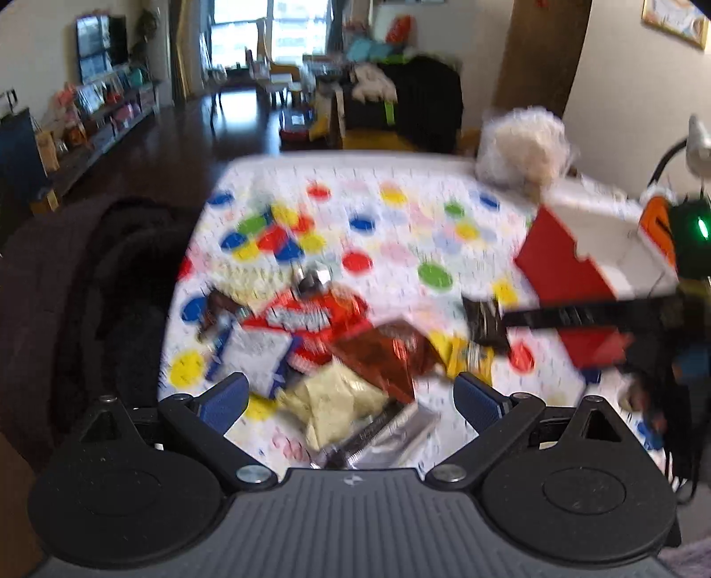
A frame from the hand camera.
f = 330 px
At which pixel can you see a red-and-white cardboard box, and how far away, in centimetres? -> 591,262, 31.5 cm
Tell me how far into the scene the balloon-print tablecloth at 400,214 sits, measured from the camera. [centimetres] Digits only. -> 52.5
